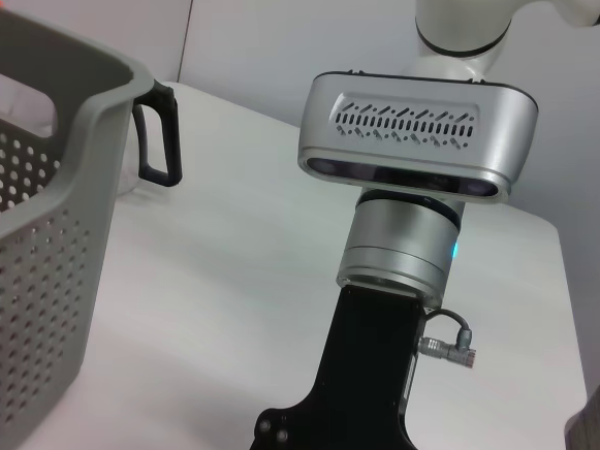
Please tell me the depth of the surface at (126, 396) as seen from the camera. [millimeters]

384 mm

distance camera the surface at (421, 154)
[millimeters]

245 mm

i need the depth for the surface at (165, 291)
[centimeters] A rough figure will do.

49 cm

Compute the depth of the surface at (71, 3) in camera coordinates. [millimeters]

647 mm

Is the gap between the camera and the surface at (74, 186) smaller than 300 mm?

yes

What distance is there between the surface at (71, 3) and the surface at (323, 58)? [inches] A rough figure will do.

14 in

